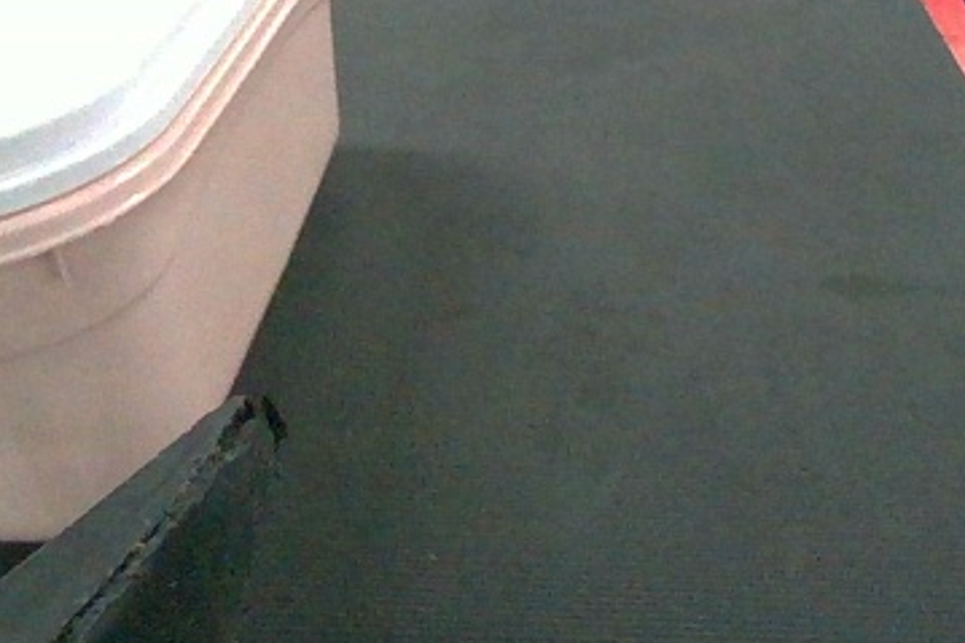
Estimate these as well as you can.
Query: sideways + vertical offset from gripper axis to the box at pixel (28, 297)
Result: To center the box at pixel (28, 297) on the tool axis, the gripper moves 0.159 metres left and 0.093 metres down.
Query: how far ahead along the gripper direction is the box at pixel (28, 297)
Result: In the gripper's forward direction, the gap from the tips to the box at pixel (28, 297) measures 0.145 metres.
